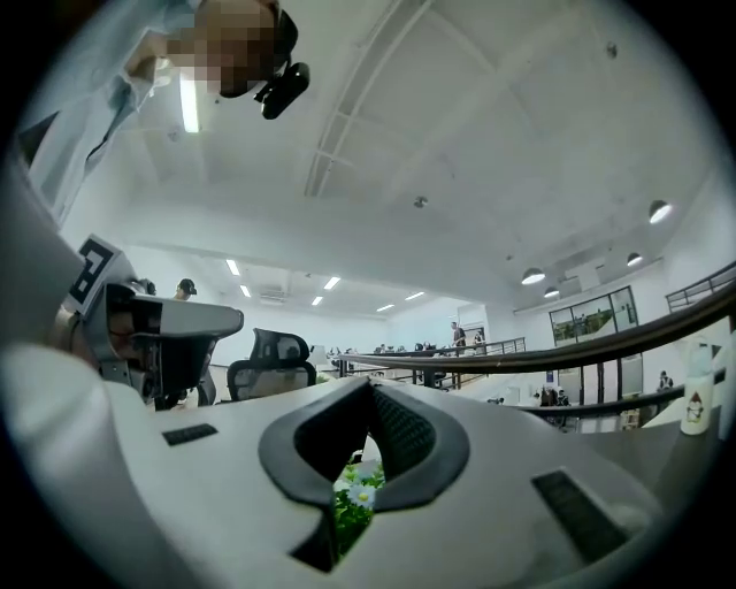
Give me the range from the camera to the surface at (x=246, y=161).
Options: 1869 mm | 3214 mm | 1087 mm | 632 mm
1869 mm
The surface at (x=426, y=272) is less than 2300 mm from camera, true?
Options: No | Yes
No
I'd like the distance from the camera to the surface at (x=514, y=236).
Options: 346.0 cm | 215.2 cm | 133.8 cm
346.0 cm
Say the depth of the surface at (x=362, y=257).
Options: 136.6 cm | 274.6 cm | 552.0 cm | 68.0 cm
274.6 cm
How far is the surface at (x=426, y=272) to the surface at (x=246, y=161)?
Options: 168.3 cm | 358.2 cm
358.2 cm
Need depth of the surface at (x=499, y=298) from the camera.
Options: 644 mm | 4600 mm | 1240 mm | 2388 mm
4600 mm
